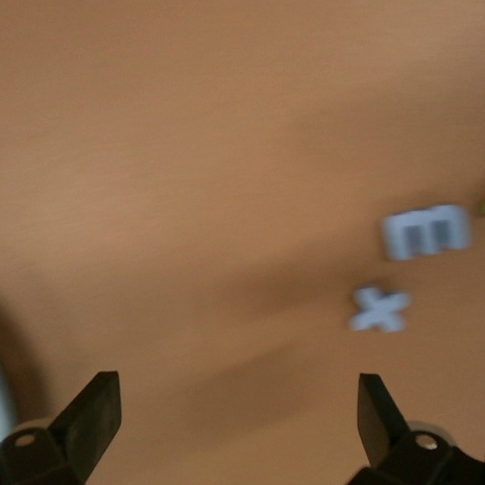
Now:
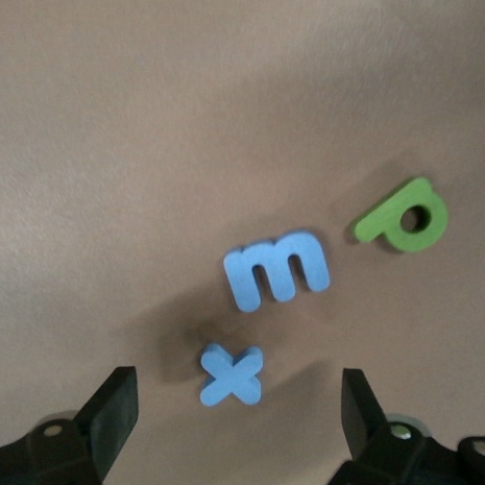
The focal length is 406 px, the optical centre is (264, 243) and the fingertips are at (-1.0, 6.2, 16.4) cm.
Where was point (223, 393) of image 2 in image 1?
[369, 322]
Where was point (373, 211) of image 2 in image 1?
out of view
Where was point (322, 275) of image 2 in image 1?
[461, 237]
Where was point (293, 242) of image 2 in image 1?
[439, 212]
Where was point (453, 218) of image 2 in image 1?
out of view
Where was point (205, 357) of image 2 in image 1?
[357, 292]
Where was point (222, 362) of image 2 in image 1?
[372, 297]
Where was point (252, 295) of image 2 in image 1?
[403, 248]
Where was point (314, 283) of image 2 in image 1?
[456, 242]
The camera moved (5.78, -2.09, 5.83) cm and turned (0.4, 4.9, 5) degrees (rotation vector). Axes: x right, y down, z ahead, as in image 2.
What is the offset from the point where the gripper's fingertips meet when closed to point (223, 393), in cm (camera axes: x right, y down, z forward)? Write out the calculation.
Match in image 1: (369, 322)
Lens distortion: small
Corrected for the turn = (369, 322) rotated by (-0.4, -4.9, -5) degrees = (339, 316)
Shift in x = 339 - 223 = 116 px
Pixels from centre = 339 - 264 = 75 px
Depth = (focal length * move right - pixels from centre * move ahead) / shift = (406 * 5.78 - 75 * 5.83) / 116 = (2346.68 - 437.25) / 116 = 1909.43 / 116 = 16.5 cm
Right of the camera = (x - centre x) * depth / focal length = (223 - 264) * 16.5 / 406 = -1.7 cm
Down from the camera = (y - centre y) * depth / focal length = (393 - 243) * 16.5 / 406 = 6.1 cm
Offset = (right, down, depth) - fingertips = (-1.7, 6.1, 16.5) - (-1.0, 6.2, 16.4) = (-0.7, -0.1, 0.1) cm
Between the fingers? yes
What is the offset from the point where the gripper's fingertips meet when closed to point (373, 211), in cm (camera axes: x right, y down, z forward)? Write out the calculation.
Match in image 1: out of view, so can't triangulate
Depth by eye: about 14.6 cm
Right of the camera = (x - centre x) * depth / focal length = (373 - 264) * 14.6 / 406 = 3.9 cm
Down from the camera = (y - centre y) * depth / focal length = (211 - 243) * 14.6 / 406 = -1.2 cm
Offset = (right, down, depth) - fingertips = (3.9, -1.2, 14.6) - (-1.0, 6.2, 16.4) = (4.9, -7.4, -1.8) cm
Between the fingers? no
